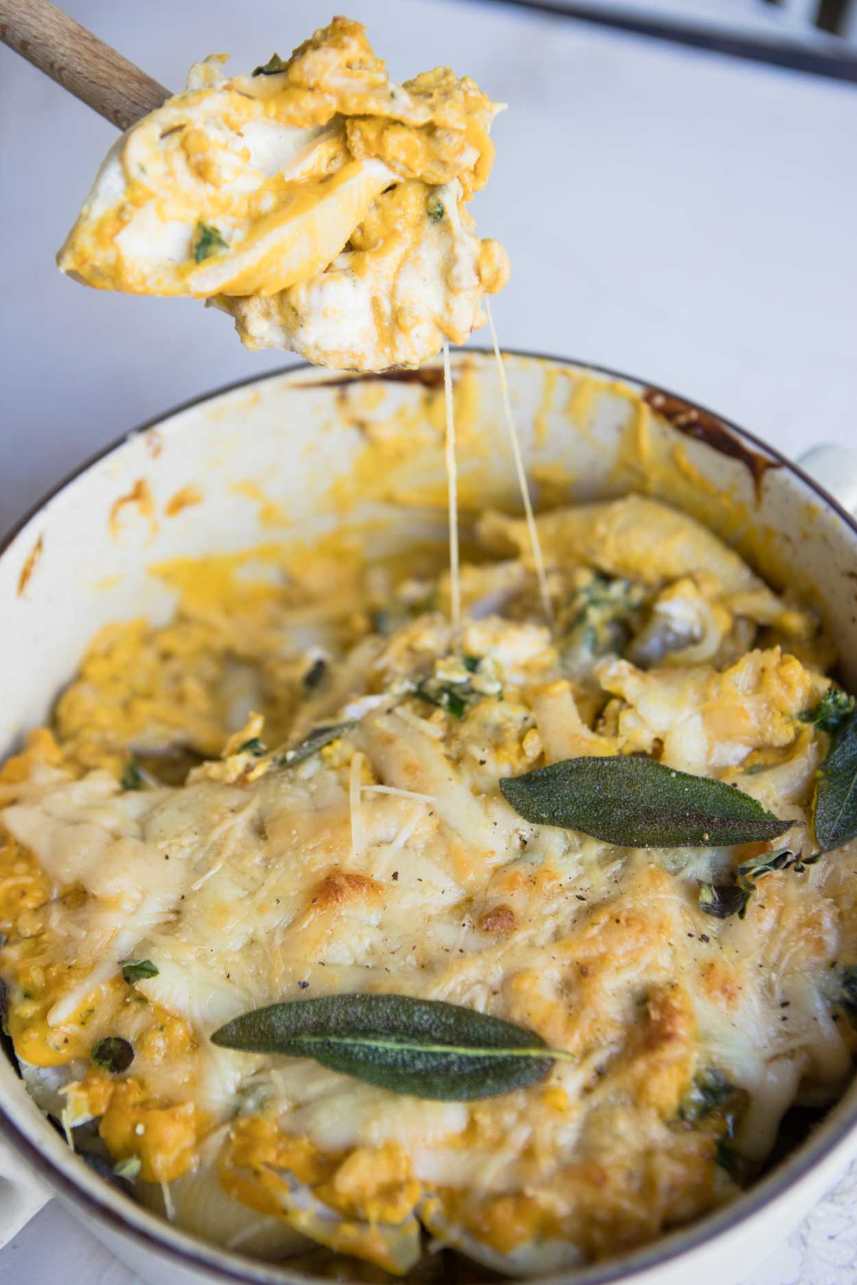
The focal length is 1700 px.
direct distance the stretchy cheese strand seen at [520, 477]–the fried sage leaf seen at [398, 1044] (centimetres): 14.8
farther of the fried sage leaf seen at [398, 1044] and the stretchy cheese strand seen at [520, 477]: stretchy cheese strand
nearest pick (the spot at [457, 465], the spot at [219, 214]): spot at [219, 214]
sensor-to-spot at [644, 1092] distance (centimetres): 28.6
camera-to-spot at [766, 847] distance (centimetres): 31.6
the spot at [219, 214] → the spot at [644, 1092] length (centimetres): 17.1
